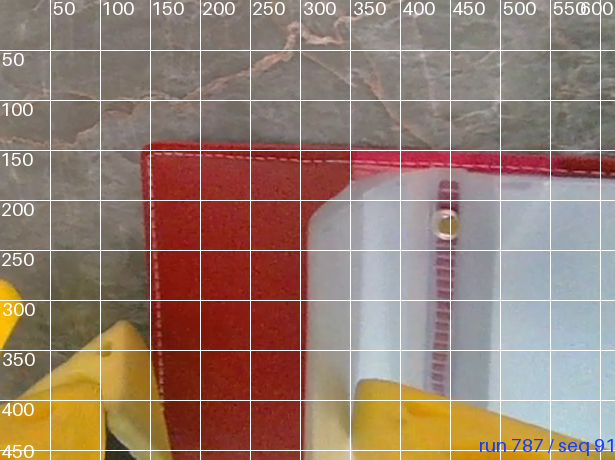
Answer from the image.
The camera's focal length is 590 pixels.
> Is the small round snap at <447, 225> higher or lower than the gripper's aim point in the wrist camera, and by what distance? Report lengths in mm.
Up by 10 millimeters.
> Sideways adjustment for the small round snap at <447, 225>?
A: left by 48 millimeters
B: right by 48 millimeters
B
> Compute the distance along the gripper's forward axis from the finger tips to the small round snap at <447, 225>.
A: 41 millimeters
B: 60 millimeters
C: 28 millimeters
A
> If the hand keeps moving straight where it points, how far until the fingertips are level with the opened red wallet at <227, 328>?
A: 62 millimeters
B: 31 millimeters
A
